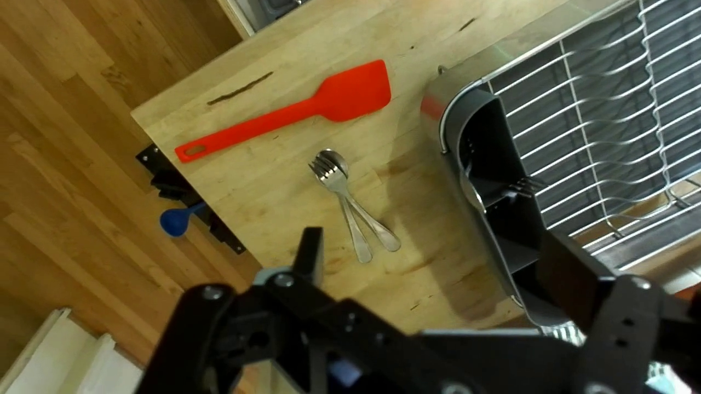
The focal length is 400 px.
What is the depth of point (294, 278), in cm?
11.6
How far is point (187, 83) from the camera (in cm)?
44.0
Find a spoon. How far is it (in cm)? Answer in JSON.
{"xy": [354, 232], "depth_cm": 55.6}
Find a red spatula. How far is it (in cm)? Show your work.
Position in the image: (356, 92)
Edges: (176, 154), (389, 81)
Size in the image = √((389 - 176)² + (154 - 81)²) = 225 px
Physical size ≈ 26.1 cm
Distance = focal length × physical size / size in the image = 400 × 26.1 / 225 = 46.4 cm
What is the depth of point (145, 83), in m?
1.270
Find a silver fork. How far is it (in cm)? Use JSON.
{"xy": [332, 179], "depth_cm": 50.8}
